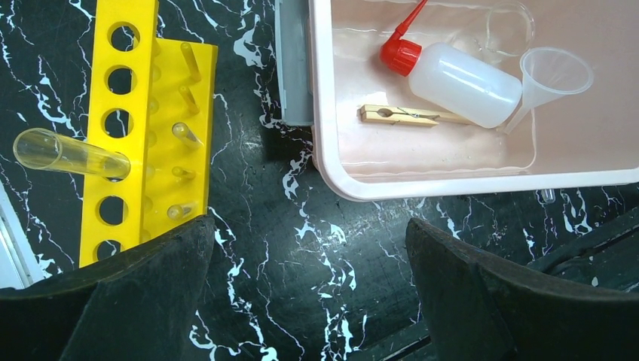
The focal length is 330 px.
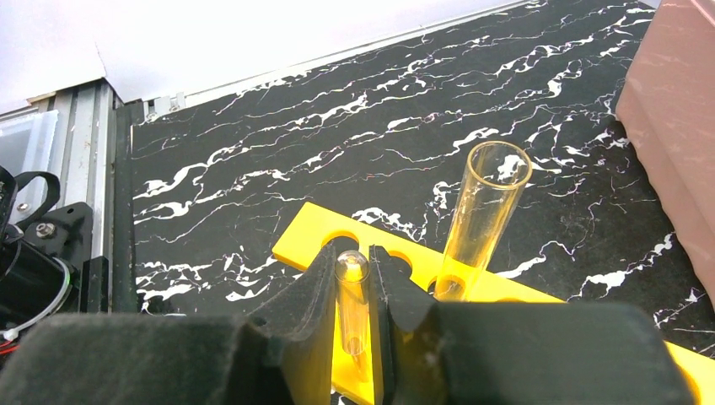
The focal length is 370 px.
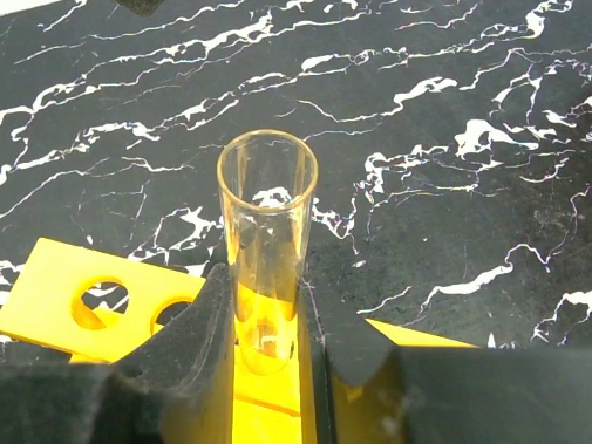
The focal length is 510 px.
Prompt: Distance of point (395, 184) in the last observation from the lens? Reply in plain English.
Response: Estimated at 33.0 cm.

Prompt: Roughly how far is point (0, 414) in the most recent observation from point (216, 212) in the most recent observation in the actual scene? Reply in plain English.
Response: Around 28.4 cm, point to point.

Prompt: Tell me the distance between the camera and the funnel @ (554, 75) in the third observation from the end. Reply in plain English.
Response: The funnel @ (554, 75) in the third observation from the end sits about 34.0 cm away.

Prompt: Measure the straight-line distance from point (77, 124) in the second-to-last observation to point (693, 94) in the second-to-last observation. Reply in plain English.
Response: It comes to 61.7 cm.

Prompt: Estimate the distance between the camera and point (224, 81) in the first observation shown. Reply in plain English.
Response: It's 33.7 cm away.

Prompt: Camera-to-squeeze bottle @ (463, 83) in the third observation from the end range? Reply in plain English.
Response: Looks like 33.5 cm.

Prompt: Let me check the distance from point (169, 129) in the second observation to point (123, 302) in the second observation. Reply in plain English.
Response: Looks like 21.3 cm.

